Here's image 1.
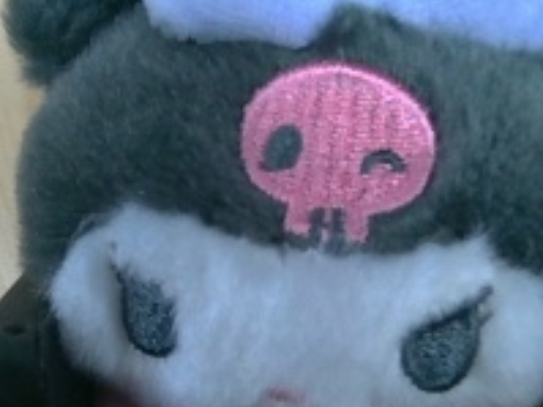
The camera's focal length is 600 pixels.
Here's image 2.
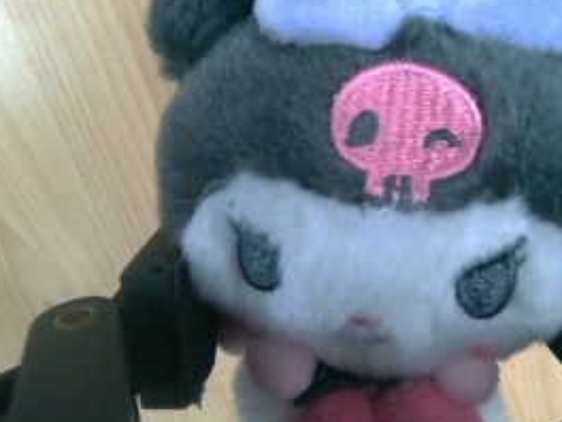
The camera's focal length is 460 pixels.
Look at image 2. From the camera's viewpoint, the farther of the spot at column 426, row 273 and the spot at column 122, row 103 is the spot at column 122, row 103.
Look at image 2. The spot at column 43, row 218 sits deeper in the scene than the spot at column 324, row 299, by 23.2 cm.
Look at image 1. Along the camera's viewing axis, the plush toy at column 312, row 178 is 5.9 cm out.
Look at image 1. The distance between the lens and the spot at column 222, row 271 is 6.3 cm.
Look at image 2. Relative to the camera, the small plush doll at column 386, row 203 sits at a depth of 6.0 cm.
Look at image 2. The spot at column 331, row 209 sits 6.2 cm from the camera.
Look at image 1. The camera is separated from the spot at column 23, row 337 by 6.7 cm.
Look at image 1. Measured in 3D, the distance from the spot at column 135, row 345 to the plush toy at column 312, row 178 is 2.9 cm.
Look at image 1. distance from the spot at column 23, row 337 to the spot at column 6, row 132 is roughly 13.1 cm
